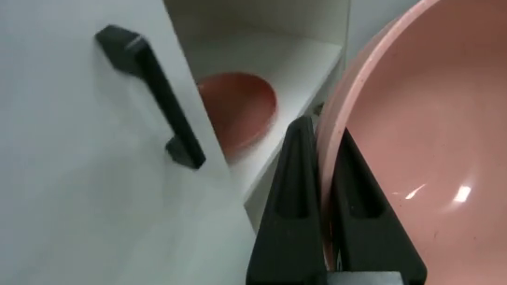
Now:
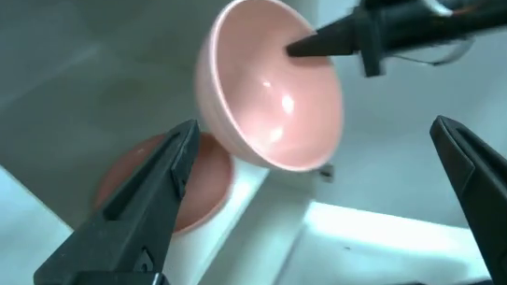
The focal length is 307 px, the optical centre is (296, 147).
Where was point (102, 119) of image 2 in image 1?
hidden
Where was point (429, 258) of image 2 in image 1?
hidden
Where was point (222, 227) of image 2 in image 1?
[275, 148]
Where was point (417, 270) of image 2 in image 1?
hidden
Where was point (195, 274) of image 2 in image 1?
[255, 181]
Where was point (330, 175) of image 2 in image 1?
hidden
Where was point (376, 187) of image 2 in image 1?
hidden
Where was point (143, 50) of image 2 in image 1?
out of view
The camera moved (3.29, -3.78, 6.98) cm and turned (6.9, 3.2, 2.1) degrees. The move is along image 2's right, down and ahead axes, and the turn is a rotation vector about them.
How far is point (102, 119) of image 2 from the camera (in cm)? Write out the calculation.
Same point in image 1: hidden, so can't triangulate
Estimated depth ≈ 50.2 cm
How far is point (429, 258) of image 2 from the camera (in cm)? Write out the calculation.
Same point in image 1: hidden, so can't triangulate
Estimated depth ≈ 73.2 cm
